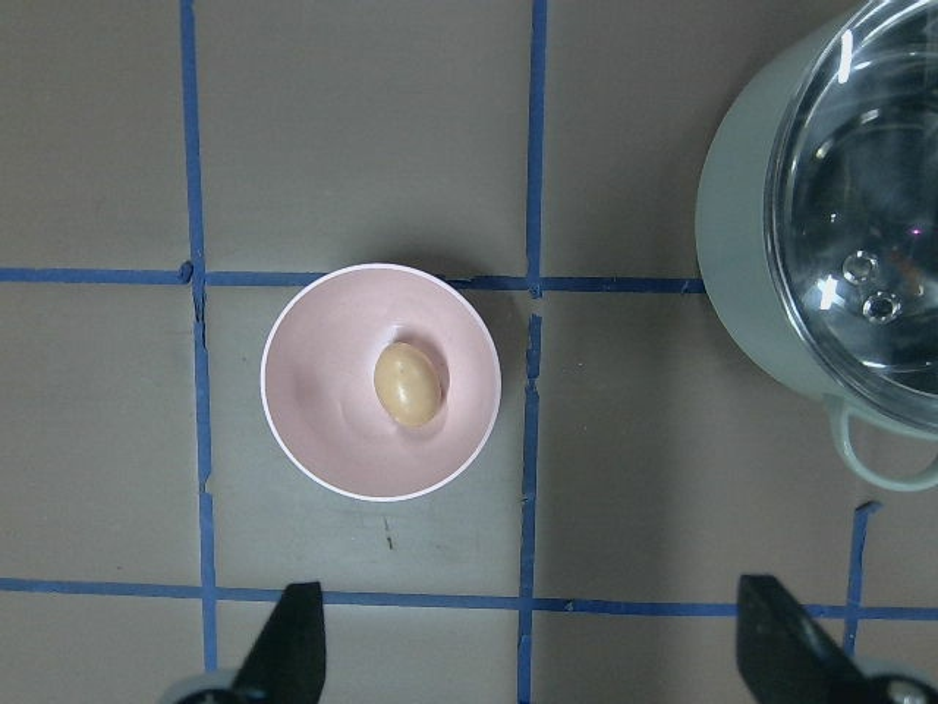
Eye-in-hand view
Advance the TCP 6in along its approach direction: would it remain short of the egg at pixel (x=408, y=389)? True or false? true
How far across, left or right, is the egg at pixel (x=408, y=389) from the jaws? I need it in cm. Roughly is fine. left by 6
